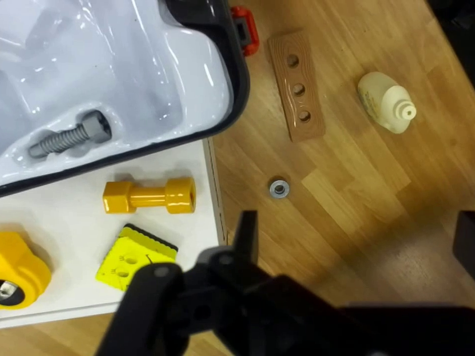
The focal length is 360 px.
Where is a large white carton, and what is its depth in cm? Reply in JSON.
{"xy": [73, 198], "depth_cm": 30.3}
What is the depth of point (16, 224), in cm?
30.5
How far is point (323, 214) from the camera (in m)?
0.48
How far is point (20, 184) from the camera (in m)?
0.25
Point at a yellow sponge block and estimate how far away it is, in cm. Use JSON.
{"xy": [132, 257], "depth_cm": 31.4}
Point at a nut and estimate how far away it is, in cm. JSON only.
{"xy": [279, 189], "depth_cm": 45.5}
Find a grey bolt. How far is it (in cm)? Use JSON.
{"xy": [73, 134], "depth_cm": 23.8}
